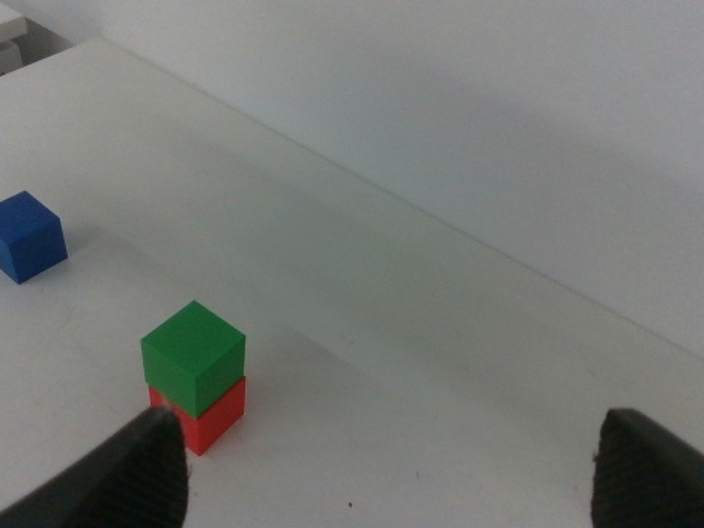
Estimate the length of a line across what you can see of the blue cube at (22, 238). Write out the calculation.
True span ≈ 6.8 cm
Edges: (4, 201), (40, 272)
Span in pixels = sqrt((40 - 4)^2 + (272 - 201)^2) = 80 px
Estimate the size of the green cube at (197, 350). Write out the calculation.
True span ≈ 7.0 cm
Edges: (158, 390), (227, 322)
Span in pixels = sqrt((227 - 158)^2 + (390 - 322)^2) = 97 px
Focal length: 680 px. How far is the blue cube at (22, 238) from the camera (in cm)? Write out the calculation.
Depth = focal length * true span / span in pixels = 680 * 6.8 / 80 = 57.8 cm
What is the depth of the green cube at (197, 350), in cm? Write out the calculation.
Depth = focal length * true span / span in pixels = 680 * 7.0 / 97 = 49.1 cm
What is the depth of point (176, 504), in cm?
11.2
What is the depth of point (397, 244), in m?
0.727
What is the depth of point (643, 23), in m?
0.546
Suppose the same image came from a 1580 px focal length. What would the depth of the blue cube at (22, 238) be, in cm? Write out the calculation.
Depth = focal length * true span / span in pixels = 1580 * 6.8 / 80 = 134.3 cm
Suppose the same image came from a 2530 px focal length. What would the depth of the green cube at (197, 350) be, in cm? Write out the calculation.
Depth = focal length * true span / span in pixels = 2530 * 7.0 / 97 = 182.6 cm
